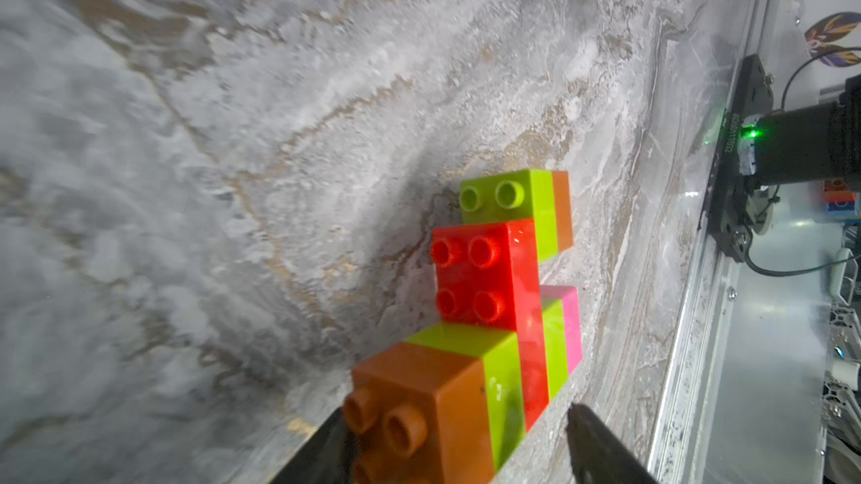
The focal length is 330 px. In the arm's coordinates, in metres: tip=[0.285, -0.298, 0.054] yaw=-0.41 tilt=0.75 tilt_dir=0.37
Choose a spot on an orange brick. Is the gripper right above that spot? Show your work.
Orange brick: at (434, 409)
Spot straight below the gripper: (465, 425)
Offset right in the image ≈ -0.019 m
Offset up in the image ≈ 0.016 m
Image right, in the arm's axes = (cos(yaw), sin(yaw)) = (cos(-0.41), sin(-0.41)) = (0.917, -0.399)
Image up, in the arm's axes = (-sin(yaw), cos(yaw)) = (0.399, 0.917)
Move = offset right × image right + offset up × image up = -0.019 × (0.917, -0.399) + 0.016 × (0.399, 0.917) = (-0.011, 0.022) m
New position = tip + move = (0.285, -0.298) + (-0.011, 0.022) = (0.274, -0.276) m
Length of the move = √((-0.011)² + 0.022²) = 0.025 m
Lined up (within 0.02 m)? 0.025 ≥ 0.02, so no
